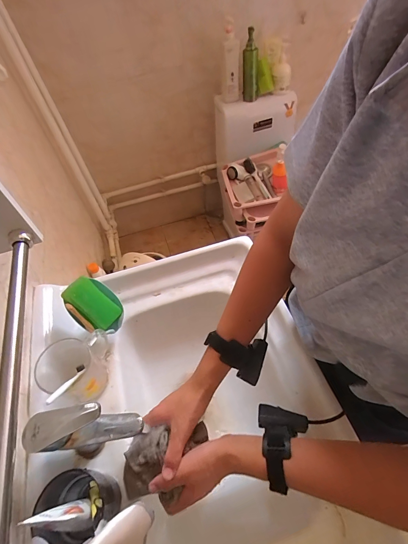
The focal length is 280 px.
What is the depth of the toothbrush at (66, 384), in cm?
44.6
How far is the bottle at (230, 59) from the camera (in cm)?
114.6
